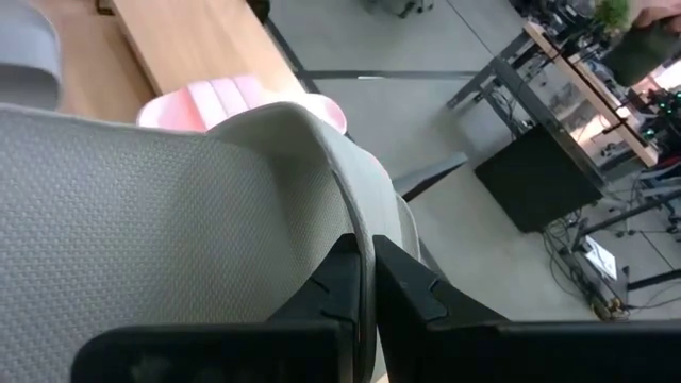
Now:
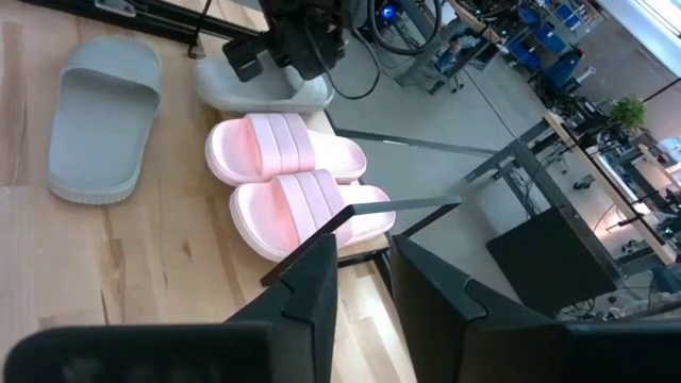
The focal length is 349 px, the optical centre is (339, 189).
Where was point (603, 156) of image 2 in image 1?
[586, 64]
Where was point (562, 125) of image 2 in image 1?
[543, 34]
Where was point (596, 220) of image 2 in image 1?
[579, 130]
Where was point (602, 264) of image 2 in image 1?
[588, 175]
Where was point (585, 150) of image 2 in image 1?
[568, 59]
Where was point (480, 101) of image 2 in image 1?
[454, 19]
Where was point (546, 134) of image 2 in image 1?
[526, 47]
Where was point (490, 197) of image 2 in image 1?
[473, 121]
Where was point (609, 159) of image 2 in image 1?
[591, 65]
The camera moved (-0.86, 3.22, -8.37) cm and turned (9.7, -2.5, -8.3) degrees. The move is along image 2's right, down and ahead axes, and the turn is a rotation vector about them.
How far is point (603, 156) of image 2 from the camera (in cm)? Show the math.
Match in image 1: (586, 64)
Lens distortion: small
Corrected for the turn = (586, 64) rotated by (-9.7, 2.5, 8.3) degrees = (611, 161)
Parallax in x = 611 − 603 = 8 px, too small to triangulate
Depth by eye ≈ 246.3 cm
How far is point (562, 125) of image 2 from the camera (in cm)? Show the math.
Match in image 1: (543, 34)
Lens distortion: small
Corrected for the turn = (543, 34) rotated by (-9.7, 2.5, 8.3) degrees = (568, 128)
Parallax in x = 568 − 562 = 6 px, too small to triangulate
Depth by eye ≈ 250.1 cm
